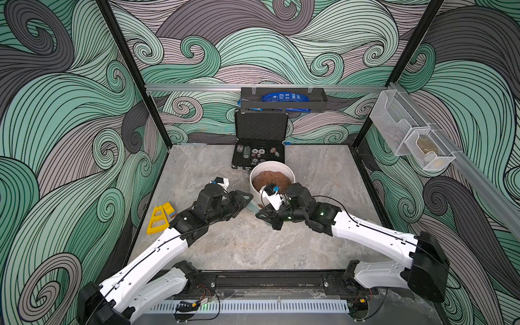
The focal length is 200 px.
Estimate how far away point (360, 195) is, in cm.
100.7
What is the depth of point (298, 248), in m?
0.84
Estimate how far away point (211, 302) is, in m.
0.70
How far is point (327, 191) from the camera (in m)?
1.02
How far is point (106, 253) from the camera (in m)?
0.75
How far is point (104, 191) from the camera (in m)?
0.74
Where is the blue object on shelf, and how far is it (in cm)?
(266, 97), 94.9 cm
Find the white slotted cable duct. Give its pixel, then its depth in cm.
(252, 306), 71.0 cm
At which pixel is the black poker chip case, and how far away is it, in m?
(260, 135), 1.179 m
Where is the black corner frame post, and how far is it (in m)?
(164, 136), 1.195 m
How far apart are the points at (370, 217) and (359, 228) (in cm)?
52.8
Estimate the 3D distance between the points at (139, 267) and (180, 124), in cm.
87.4
